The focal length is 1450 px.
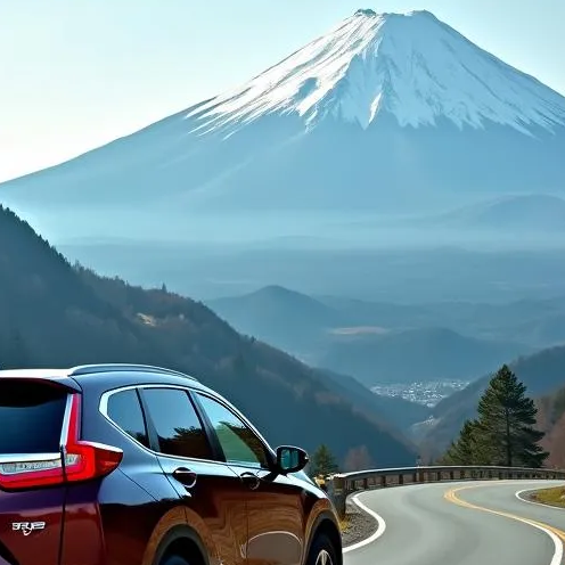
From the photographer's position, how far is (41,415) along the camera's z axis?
7389mm

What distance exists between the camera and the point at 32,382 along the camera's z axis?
24.5 feet

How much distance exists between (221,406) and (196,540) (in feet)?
5.10

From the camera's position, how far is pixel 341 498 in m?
31.6

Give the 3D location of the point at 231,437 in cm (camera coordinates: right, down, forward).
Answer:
(-33, 101, 934)

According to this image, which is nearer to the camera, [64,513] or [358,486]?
[64,513]

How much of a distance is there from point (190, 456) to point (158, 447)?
42 centimetres

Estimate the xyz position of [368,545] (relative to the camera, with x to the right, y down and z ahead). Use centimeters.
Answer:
(134, 410, 2259)

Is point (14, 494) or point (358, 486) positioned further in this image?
point (358, 486)

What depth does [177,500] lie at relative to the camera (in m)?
7.85

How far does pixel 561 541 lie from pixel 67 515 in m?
17.4

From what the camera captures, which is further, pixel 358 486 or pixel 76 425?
pixel 358 486

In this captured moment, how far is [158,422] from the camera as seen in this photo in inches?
326

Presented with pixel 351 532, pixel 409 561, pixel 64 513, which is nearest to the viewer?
pixel 64 513

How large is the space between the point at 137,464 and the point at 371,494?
4314 cm

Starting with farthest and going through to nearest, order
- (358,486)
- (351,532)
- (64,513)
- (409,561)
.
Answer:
(358,486) > (351,532) > (409,561) > (64,513)

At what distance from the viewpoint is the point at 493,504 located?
42.7 meters

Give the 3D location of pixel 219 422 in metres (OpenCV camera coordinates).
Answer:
(-0.41, 0.90, 9.25)

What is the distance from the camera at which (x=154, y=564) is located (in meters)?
7.46

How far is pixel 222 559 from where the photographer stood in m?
8.43

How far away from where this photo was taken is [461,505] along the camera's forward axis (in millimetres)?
40562

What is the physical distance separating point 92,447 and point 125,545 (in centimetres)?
52

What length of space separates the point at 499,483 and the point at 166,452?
6618 cm
